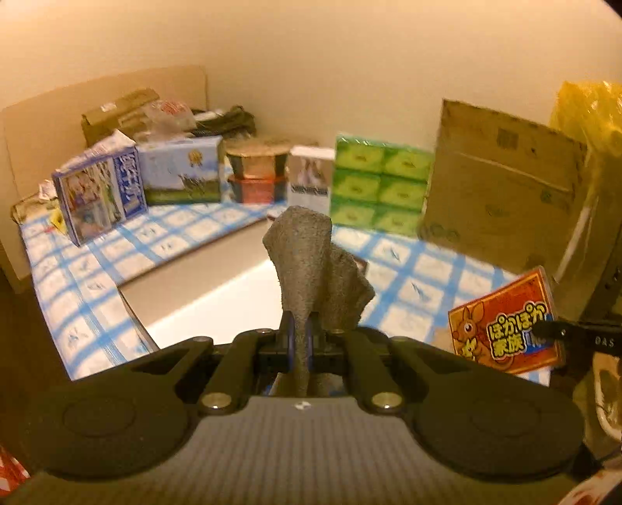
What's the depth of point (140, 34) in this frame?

1135 mm

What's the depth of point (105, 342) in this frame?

417 mm

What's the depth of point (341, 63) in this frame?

1160 mm

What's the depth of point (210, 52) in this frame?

1543 mm

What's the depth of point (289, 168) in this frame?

820 mm

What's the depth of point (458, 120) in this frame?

574 mm

